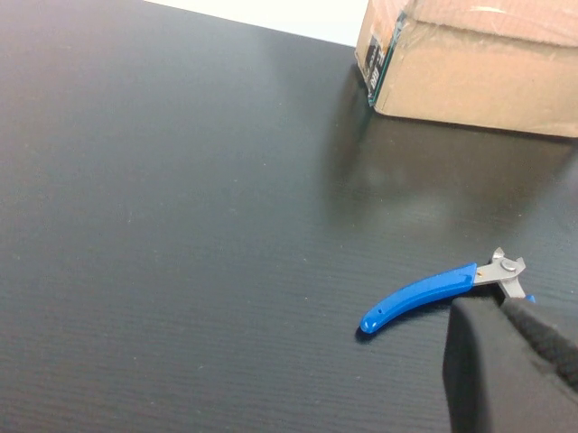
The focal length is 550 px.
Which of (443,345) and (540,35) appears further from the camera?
(540,35)

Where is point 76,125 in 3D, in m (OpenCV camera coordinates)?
(-0.133, -0.066, 0.351)

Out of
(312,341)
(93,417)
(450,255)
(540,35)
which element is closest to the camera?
(93,417)

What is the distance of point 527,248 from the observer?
0.342 meters

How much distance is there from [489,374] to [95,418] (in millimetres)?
175

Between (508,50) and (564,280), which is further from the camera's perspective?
(508,50)

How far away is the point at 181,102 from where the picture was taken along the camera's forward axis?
0.396 meters

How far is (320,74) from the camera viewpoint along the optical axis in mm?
473

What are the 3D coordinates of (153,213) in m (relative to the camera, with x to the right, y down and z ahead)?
(-0.073, -0.009, 0.303)

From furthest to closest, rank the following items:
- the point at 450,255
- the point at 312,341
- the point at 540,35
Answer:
the point at 540,35
the point at 450,255
the point at 312,341

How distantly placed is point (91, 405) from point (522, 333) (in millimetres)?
176

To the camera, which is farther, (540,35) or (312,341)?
(540,35)

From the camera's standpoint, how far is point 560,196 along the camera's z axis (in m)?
0.396

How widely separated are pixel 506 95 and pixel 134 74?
0.930ft

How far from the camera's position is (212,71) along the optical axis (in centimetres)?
44.1

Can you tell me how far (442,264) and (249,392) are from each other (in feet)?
0.471

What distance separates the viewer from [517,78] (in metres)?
0.414

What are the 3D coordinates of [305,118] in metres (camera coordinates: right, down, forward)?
(0.015, -0.083, 0.413)

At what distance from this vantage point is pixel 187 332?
0.815 ft

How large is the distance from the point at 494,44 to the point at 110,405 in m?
0.346

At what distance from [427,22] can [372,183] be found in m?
0.121

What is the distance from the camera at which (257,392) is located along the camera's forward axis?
232 mm

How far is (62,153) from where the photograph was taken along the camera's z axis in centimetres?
32.7
